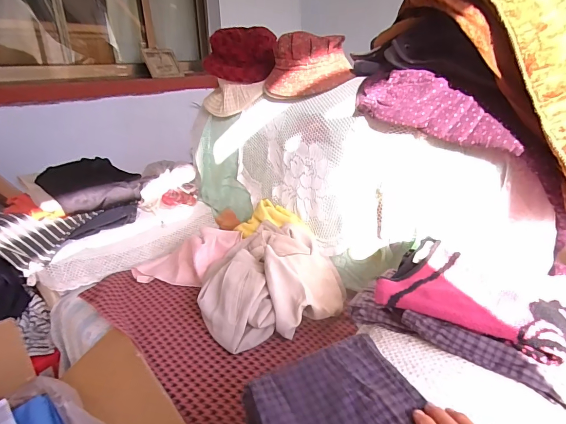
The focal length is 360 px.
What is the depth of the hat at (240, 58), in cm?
108.4
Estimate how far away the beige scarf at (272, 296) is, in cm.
83.5
